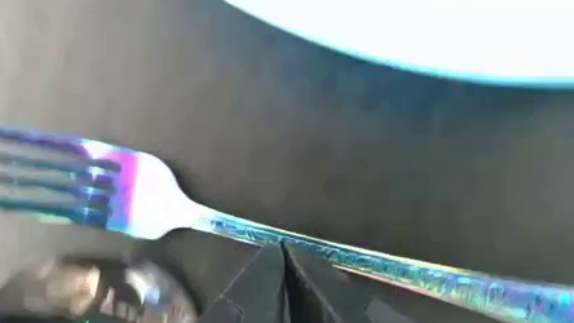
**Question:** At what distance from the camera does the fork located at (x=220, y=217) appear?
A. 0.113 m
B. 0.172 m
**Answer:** A

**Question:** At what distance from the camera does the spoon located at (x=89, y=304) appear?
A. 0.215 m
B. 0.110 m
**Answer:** B

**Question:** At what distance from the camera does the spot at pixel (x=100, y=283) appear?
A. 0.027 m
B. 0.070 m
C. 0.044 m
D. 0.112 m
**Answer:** D

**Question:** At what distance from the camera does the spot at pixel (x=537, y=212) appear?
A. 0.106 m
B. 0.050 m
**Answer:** A

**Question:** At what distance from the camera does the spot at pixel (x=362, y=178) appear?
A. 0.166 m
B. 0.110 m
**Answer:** B

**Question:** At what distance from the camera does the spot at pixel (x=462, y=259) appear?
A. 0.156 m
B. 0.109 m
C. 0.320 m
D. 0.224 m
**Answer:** B

